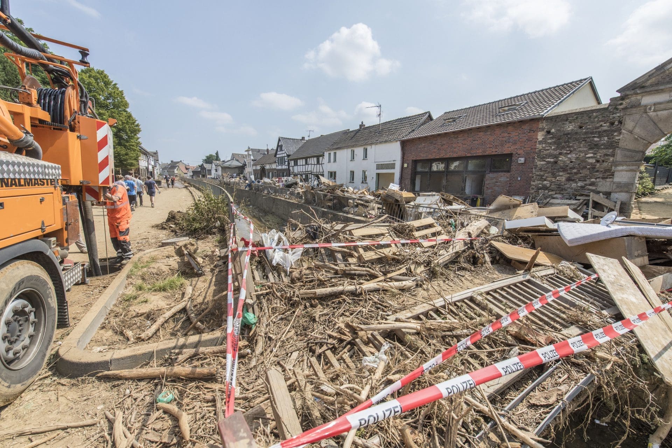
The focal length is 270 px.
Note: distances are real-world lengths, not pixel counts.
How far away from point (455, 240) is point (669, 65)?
10.8m

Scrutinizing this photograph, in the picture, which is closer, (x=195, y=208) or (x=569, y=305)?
(x=569, y=305)

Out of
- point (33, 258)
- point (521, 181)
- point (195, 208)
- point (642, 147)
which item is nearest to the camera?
point (33, 258)

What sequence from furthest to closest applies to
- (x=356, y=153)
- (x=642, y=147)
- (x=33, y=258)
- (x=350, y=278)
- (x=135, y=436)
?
(x=356, y=153) → (x=642, y=147) → (x=350, y=278) → (x=33, y=258) → (x=135, y=436)

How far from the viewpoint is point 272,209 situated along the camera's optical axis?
20219 mm

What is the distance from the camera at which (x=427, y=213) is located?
32.0 feet

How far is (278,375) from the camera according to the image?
234cm

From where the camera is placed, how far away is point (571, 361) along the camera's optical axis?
2.98 metres

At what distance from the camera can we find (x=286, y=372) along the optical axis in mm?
2658

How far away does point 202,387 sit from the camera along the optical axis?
2508 mm

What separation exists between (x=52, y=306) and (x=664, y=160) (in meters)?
34.4

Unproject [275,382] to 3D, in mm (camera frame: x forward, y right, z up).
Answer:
(2230, -500, -1300)

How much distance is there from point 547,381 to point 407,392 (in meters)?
1.67

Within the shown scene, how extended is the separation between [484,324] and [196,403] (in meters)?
3.32

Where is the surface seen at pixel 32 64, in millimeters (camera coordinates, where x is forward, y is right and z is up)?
(3943, -4410, 2324)

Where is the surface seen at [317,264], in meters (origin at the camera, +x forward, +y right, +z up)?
(4.71, -0.33, -0.70)

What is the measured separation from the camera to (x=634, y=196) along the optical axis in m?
10.8

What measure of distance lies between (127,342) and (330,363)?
2.44 m

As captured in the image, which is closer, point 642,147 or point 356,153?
point 642,147

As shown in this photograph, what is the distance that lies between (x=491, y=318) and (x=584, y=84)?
57.4ft

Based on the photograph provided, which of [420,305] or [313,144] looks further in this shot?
[313,144]

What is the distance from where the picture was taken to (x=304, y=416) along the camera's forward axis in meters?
2.17

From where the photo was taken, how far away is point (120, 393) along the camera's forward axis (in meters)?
2.49
